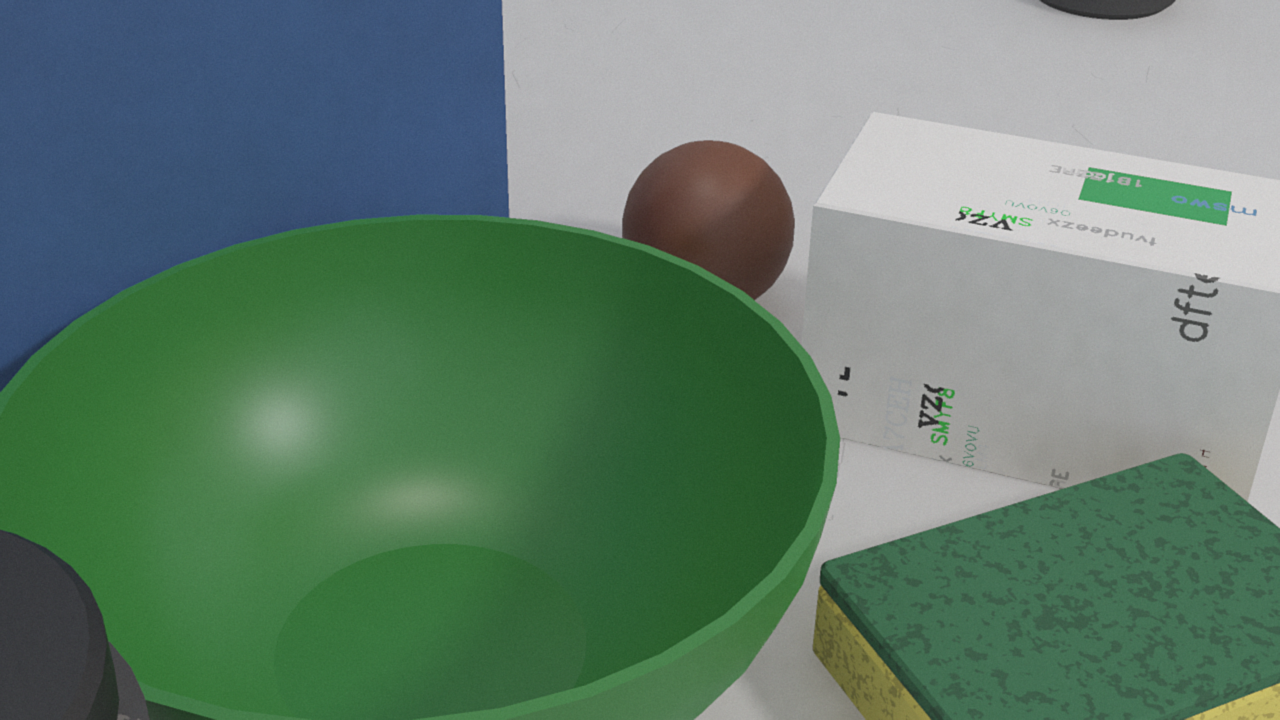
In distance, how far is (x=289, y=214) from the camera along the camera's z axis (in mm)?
432

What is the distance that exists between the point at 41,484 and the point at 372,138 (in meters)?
0.13

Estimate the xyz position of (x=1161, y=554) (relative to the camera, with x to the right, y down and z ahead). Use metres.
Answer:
(0.127, 0.047, 0.389)

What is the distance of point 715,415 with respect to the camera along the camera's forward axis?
0.41 metres

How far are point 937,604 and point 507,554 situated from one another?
0.12m

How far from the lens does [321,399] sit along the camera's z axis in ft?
1.43

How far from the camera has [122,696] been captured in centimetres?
24.0

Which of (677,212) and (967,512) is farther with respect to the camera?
(677,212)

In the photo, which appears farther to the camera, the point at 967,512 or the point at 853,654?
the point at 967,512

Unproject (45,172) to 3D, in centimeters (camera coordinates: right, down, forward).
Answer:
(-14.0, -4.4, 37.7)

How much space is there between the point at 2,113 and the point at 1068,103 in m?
0.46

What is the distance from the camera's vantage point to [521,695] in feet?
1.25

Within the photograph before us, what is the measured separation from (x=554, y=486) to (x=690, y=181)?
11.8 centimetres

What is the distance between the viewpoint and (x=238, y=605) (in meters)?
0.40

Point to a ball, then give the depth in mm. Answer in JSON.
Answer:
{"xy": [714, 213], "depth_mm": 497}

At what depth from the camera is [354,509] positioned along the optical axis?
1.417 feet

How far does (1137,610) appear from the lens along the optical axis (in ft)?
1.22

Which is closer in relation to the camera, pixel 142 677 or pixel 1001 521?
pixel 142 677
